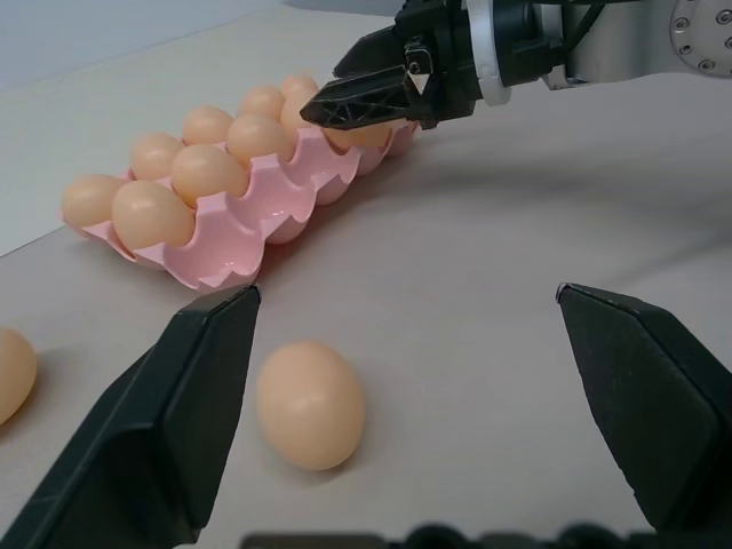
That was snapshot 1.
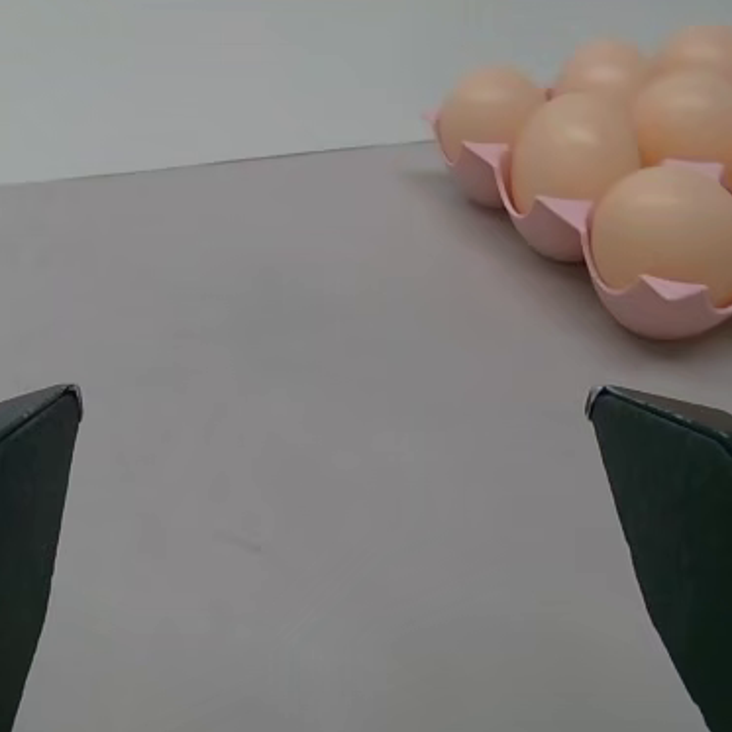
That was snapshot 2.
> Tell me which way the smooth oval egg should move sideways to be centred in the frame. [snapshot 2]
left
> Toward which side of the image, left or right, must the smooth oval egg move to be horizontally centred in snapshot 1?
right
